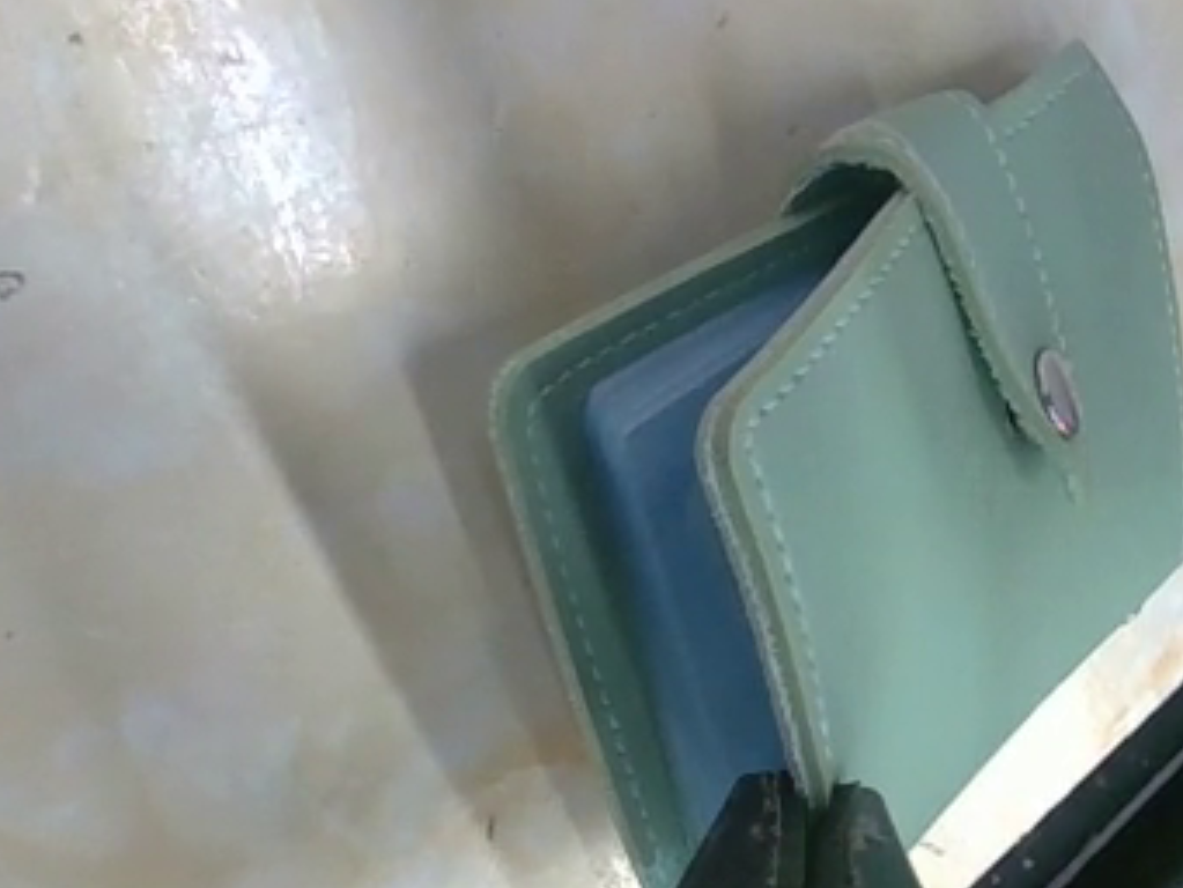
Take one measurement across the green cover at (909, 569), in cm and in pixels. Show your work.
True size ≈ 6.3 cm
Edge pixels: (785, 216), (979, 765)
Size in the image = √((979 − 785)² + (765 − 216)²) = 582 px
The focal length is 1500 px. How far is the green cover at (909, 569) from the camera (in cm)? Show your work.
Depth = focal length × true size / size in the image = 1500 × 6.3 / 582 = 16.2 cm
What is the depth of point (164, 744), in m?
0.141
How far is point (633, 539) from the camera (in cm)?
13.9
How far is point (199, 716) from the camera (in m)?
0.142
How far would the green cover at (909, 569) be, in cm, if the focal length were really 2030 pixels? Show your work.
Depth = focal length × true size / size in the image = 2030 × 6.3 / 582 = 22.0 cm
